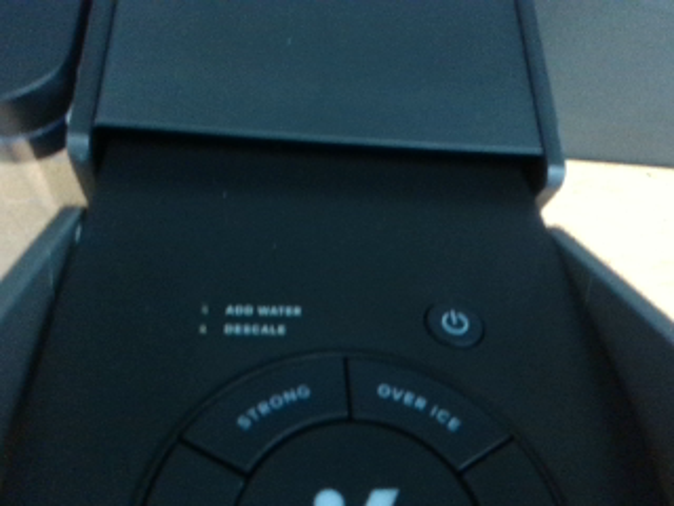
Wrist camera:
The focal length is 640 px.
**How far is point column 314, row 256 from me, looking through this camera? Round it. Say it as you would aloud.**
Fourteen centimetres.

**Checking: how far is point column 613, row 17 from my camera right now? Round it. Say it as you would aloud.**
Forty centimetres.

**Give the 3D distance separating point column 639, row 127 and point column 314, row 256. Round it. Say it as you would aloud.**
Forty-five centimetres.

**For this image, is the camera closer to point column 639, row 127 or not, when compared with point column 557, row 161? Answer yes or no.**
No.

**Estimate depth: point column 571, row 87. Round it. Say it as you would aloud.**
Forty-six centimetres.

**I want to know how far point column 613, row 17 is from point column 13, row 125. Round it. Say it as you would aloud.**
Thirty-six centimetres.

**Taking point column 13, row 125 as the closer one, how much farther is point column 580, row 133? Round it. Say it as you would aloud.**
Thirty-five centimetres.

